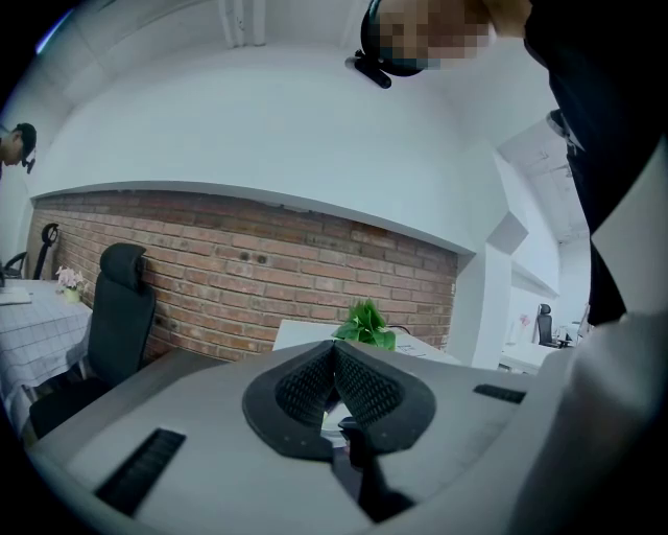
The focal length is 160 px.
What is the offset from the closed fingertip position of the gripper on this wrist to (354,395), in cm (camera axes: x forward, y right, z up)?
(-3.0, 0.5, -2.6)

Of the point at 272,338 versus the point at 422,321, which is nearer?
the point at 272,338

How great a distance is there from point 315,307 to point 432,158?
97.2 cm

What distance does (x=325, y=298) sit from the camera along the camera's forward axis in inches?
25.05

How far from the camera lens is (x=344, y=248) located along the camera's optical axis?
671 mm

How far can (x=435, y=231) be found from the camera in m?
0.632

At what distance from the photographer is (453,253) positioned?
84.4 centimetres

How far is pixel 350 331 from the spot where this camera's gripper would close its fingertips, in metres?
0.275

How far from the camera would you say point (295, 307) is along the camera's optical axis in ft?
1.988

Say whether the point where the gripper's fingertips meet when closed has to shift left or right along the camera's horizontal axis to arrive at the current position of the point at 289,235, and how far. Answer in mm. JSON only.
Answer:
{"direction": "left", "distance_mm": 185}

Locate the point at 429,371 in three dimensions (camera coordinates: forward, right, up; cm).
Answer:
(6.2, 4.8, -5.3)

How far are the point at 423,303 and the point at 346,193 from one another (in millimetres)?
667

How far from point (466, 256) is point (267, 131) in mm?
1203

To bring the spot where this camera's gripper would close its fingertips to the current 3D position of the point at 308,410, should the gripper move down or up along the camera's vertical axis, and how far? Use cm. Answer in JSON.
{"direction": "down", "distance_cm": 3.0}

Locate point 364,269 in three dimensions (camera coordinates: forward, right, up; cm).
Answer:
(68.8, 13.9, -1.4)

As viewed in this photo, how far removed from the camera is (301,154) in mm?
507

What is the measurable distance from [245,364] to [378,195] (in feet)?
2.084

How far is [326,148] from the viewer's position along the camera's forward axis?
531 millimetres

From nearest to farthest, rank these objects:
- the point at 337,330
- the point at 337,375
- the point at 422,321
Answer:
the point at 337,375
the point at 337,330
the point at 422,321

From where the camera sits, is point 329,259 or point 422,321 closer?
point 329,259

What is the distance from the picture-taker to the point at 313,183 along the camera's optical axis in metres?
0.512

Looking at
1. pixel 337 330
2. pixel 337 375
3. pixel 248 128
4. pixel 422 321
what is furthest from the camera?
pixel 422 321

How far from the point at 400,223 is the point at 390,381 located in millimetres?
618

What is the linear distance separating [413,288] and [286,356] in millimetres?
797

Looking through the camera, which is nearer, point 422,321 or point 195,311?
point 195,311

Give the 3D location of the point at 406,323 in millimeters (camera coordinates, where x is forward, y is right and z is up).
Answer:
(724, 368, -290)

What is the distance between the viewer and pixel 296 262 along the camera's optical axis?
619mm
